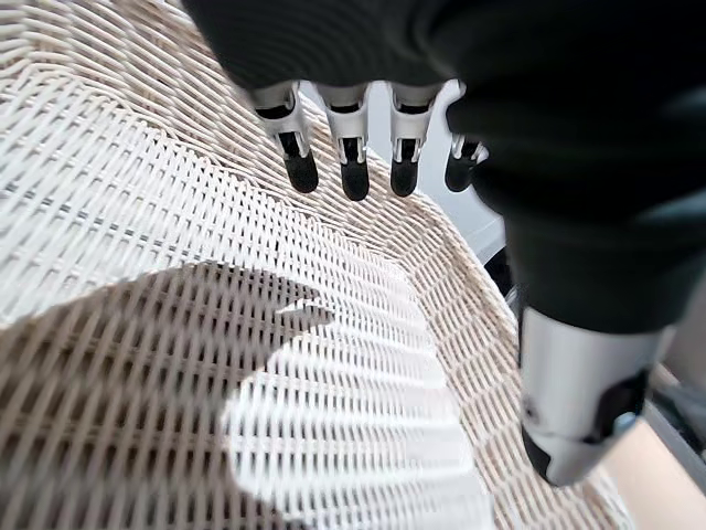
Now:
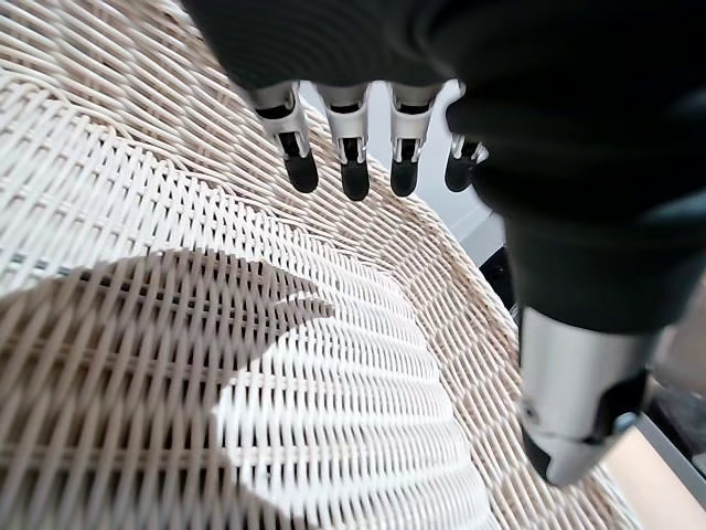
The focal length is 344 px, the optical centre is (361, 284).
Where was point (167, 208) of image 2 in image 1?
[203, 194]
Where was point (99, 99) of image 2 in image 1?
[153, 108]
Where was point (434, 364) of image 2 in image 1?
[431, 342]
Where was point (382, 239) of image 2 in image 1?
[388, 229]
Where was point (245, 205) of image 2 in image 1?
[267, 196]
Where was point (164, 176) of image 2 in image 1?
[202, 169]
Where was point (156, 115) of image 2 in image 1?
[196, 120]
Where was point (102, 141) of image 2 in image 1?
[154, 141]
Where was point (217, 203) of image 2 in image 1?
[244, 192]
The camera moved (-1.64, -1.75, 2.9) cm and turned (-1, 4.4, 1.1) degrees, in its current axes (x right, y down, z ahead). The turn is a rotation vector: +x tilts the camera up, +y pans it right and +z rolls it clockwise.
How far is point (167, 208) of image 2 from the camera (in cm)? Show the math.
Same point in image 1: (203, 194)
Lens distortion: small
With the camera's turn undone = (203, 194) rotated by (1, -4.4, -1.1) degrees = (167, 187)
Shift in y = 187 - 208 = -21 px
Pixels from centre = 187 - 284 = -97 px
Depth = (focal length × move down - pixels from centre × move ahead) / shift = (344 × (-1.75) - (-97) × 2.9) / (-21) = (-602 - (-281.3)) / (-21) = -320.7 / (-21) = 15.3 cm
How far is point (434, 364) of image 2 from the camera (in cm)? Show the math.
Same point in image 1: (431, 342)
Lens distortion: small
With the camera's turn undone = (431, 342) rotated by (1, -4.4, -1.1) degrees = (405, 334)
Shift in y = 334 - 364 = -30 px
Pixels from centre = 334 - 284 = 50 px
Depth = (focal length × move down - pixels from centre × move ahead) / shift = (344 × (-1.75) - 50 × 2.9) / (-30) = (-602 - 145) / (-30) = -747 / (-30) = 24.9 cm
